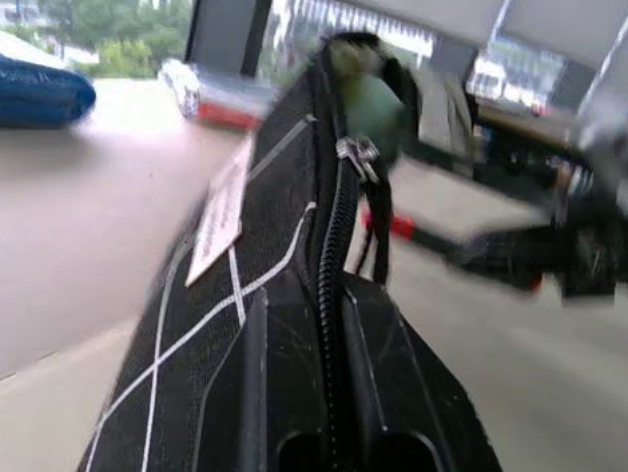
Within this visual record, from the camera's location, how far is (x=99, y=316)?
0.797ft

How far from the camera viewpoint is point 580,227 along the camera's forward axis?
0.28m

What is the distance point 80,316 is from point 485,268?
0.701ft

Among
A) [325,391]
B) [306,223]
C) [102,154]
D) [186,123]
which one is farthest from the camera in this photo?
[186,123]

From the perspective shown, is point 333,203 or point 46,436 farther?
point 46,436

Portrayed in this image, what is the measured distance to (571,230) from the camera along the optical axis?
0.28 m

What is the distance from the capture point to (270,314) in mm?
74

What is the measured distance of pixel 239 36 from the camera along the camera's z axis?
116.1cm

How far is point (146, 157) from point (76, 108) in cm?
7.5

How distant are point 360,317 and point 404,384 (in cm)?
1.2

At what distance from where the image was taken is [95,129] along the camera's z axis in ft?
1.49

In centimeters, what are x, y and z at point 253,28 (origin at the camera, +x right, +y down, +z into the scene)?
(-13.4, -45.0, 115.9)

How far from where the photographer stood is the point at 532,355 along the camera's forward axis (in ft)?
1.13

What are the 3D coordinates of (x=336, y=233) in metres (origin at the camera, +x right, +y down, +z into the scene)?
(0.004, 0.000, 0.096)

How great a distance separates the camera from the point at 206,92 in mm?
583

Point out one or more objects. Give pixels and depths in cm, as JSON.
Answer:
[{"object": "grid pouch", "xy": [195, 365], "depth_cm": 11.8}]

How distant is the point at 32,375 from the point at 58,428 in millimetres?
30

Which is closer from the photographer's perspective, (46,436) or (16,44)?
(46,436)
